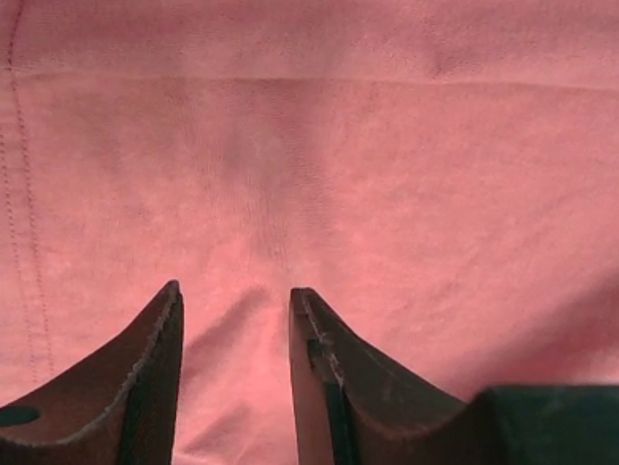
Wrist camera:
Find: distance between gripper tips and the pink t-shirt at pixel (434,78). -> 3.1 inches.
